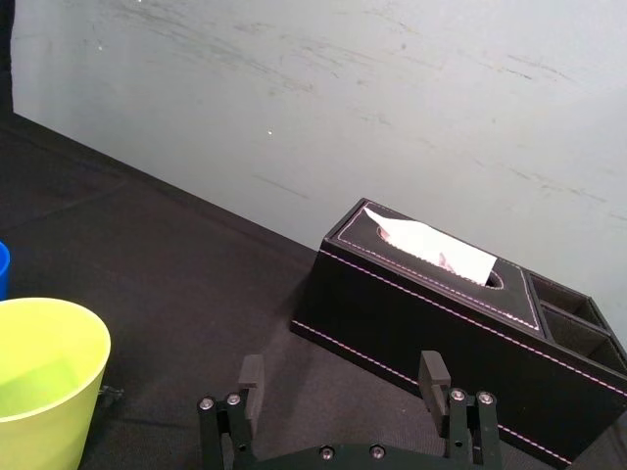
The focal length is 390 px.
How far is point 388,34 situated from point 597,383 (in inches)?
21.18

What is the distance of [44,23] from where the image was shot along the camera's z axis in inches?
31.54

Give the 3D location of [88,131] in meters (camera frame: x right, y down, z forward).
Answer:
(-0.516, -0.247, 0.863)

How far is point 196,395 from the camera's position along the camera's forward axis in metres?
0.26

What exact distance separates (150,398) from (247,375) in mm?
121

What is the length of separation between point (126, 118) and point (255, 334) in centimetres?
69.5

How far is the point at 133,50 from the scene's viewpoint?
752 millimetres

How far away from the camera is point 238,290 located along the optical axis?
1.188ft

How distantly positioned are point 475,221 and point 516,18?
301mm

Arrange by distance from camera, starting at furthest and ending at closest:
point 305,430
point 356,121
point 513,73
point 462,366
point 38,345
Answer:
point 356,121
point 513,73
point 462,366
point 305,430
point 38,345

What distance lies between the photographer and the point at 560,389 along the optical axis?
0.28 metres

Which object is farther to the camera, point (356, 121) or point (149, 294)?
point (356, 121)

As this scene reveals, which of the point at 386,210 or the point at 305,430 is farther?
the point at 386,210

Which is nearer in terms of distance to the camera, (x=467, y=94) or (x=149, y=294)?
(x=149, y=294)

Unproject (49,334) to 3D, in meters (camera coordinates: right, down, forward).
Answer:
(-0.129, 0.045, 0.185)

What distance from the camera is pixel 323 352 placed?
32.6cm

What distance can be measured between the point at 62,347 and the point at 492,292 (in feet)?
0.96

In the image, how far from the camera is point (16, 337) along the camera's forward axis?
17.9cm

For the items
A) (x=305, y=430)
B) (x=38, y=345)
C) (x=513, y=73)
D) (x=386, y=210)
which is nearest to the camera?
(x=38, y=345)

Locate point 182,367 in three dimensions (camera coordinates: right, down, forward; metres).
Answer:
(-0.094, 0.089, 0.270)

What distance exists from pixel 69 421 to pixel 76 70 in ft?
2.93

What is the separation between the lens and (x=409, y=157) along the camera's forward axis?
25.42 inches

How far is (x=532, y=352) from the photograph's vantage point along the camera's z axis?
10.74 inches
